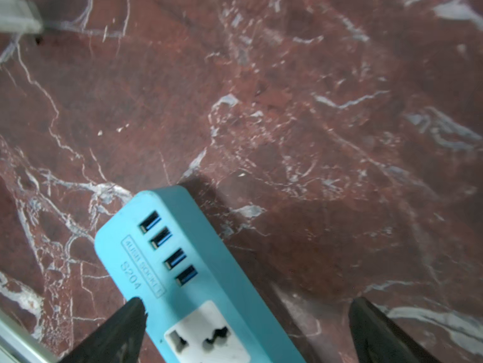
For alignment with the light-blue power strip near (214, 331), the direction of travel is left.
